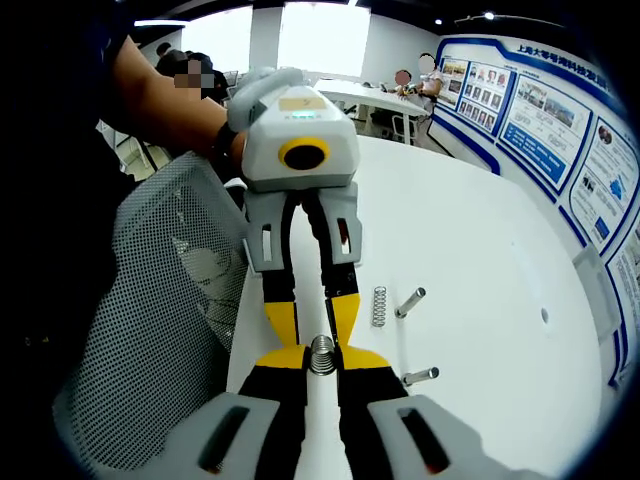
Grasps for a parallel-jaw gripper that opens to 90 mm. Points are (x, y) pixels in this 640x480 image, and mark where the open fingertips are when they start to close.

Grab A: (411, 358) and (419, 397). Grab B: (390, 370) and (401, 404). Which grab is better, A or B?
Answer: A

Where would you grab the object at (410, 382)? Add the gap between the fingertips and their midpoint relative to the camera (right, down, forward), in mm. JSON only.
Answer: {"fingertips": [[415, 363], [421, 391]], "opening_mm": 33, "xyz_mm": [97, 135, 172]}

